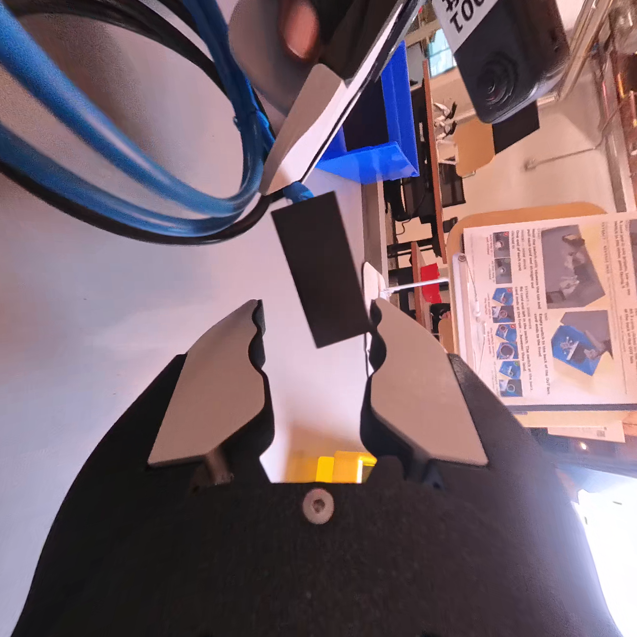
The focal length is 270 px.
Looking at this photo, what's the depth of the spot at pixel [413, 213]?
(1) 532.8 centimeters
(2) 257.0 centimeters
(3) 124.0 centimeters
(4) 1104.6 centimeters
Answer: (2)
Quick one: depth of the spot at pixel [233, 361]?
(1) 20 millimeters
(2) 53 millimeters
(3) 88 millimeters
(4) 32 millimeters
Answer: (3)
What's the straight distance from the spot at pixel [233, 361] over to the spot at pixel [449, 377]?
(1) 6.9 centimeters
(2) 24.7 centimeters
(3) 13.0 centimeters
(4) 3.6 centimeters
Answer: (1)
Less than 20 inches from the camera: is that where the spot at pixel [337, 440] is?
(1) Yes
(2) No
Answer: (1)
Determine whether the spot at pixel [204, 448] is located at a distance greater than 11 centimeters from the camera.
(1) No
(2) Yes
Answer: (1)
